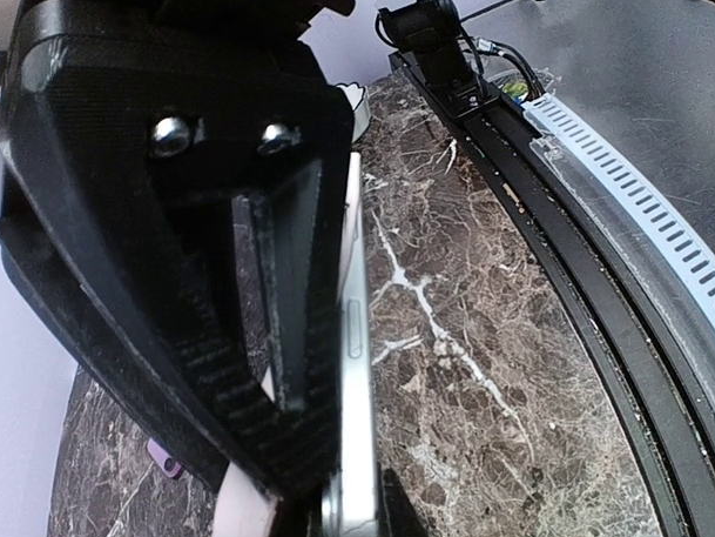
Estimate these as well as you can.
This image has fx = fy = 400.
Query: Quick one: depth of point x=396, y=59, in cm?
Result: Somewhere near 64.4 centimeters.
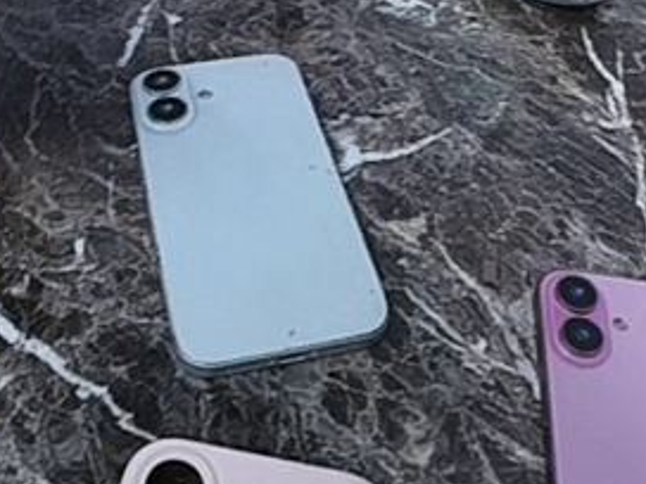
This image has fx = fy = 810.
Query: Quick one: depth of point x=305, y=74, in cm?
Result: Somewhere near 35.0 centimeters.
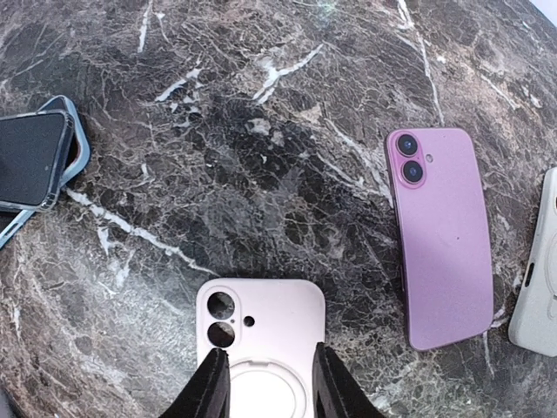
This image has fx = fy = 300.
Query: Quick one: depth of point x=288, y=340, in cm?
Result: Somewhere near 15.9 centimeters.
